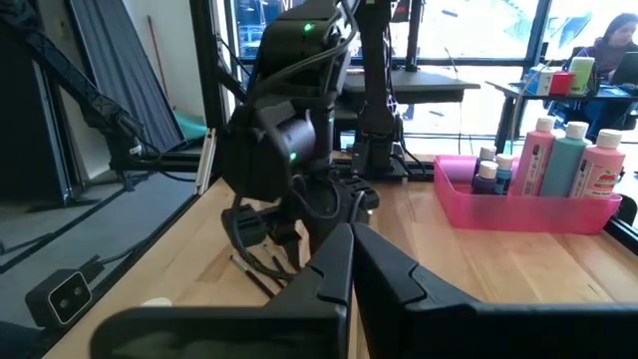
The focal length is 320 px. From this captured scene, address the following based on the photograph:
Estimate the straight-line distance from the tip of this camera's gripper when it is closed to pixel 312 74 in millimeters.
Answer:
201

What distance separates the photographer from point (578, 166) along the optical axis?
19.99 inches

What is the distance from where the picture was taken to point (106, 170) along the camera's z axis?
2.781m

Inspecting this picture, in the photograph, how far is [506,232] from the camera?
522 millimetres

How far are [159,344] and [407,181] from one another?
2.266 ft

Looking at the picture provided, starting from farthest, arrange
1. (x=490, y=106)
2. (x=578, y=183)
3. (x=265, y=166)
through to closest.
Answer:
(x=490, y=106) → (x=578, y=183) → (x=265, y=166)

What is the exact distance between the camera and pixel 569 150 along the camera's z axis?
1.688 feet

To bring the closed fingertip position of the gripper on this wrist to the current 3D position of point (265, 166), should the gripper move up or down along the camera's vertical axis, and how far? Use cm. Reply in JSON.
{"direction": "up", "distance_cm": 2.9}

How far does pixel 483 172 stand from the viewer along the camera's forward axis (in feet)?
1.747

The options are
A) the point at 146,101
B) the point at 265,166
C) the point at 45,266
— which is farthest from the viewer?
the point at 146,101

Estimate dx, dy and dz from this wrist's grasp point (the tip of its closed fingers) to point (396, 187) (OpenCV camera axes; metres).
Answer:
(0.137, -0.002, 0.566)

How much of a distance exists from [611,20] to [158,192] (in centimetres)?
387.2

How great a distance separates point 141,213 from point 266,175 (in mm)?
2328

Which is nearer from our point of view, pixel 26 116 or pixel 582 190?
pixel 582 190

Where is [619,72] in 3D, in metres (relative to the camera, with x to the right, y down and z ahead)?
(1.934, -0.707, 2.116)

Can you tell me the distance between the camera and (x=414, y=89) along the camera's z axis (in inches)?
41.01

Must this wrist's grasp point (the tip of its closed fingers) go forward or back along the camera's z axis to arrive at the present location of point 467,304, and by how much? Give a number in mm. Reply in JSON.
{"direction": "back", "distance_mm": 72}

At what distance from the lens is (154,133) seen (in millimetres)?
2985

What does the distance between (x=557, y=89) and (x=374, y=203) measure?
2.182 metres

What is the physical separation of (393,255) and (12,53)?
287.3cm

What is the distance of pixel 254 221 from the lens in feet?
1.082

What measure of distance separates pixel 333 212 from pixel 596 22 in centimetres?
395.3

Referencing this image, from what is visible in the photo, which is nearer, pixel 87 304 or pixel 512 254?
pixel 87 304

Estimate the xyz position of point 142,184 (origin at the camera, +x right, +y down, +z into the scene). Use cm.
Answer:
(-150.4, 4.2, 264.2)

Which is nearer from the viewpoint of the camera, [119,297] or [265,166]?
[265,166]

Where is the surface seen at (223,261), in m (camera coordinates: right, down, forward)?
(-0.144, 0.116, 0.459)

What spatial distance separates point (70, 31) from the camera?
219.8 cm
